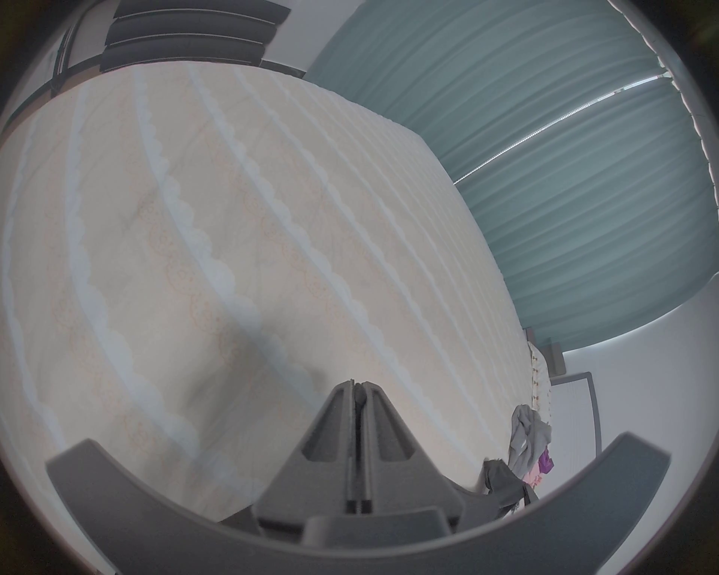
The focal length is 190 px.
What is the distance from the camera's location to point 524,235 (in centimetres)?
104.0

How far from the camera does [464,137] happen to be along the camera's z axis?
0.963 metres

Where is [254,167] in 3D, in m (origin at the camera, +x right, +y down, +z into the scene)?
(-0.099, -0.114, 0.154)

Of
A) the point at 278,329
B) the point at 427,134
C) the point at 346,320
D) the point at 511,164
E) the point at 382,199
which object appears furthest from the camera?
the point at 427,134

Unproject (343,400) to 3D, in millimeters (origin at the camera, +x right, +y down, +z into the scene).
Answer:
(-6, 47, 75)

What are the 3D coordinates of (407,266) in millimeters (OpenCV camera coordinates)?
(67, -29, 266)

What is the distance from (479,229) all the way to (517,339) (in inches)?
23.83

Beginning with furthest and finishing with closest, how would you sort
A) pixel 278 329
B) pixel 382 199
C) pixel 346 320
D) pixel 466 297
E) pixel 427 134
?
pixel 427 134 > pixel 466 297 > pixel 382 199 > pixel 346 320 > pixel 278 329

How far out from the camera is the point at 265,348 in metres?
0.118

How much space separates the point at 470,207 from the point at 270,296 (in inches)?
56.32

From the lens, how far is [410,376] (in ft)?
0.656

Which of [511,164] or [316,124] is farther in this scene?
[511,164]

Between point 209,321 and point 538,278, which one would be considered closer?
point 209,321

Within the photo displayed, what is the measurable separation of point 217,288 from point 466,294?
0.442 metres

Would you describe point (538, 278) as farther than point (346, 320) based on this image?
Yes

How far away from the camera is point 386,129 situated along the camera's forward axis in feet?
1.629

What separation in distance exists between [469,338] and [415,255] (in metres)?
0.202

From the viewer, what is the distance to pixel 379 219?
0.260m

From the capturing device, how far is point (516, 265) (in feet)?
3.789

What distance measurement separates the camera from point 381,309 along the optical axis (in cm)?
20.3

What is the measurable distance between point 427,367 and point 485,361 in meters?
0.256

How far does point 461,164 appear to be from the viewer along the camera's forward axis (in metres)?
1.059

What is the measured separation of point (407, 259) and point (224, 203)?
229 millimetres
